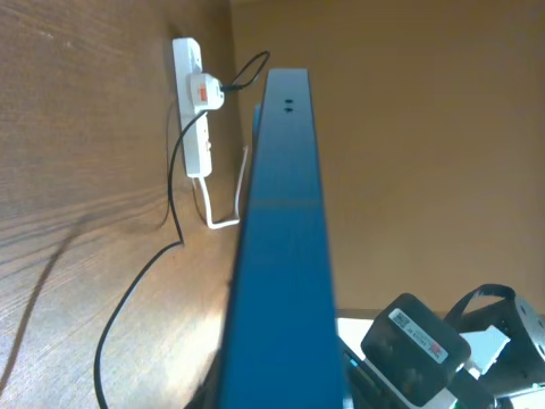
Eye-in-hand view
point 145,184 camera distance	18 in
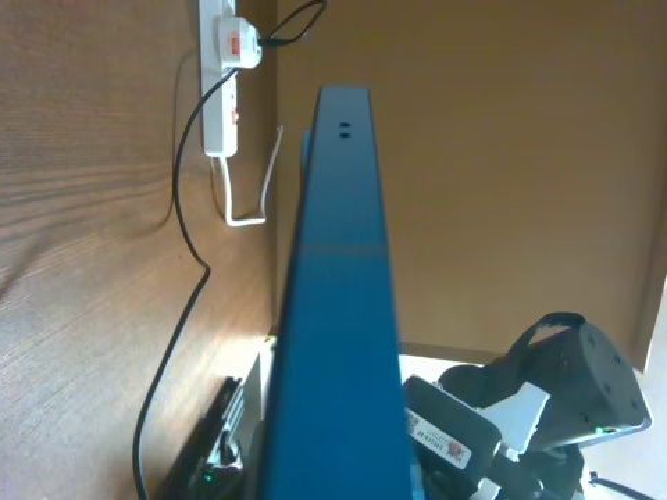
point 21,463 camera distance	11 in
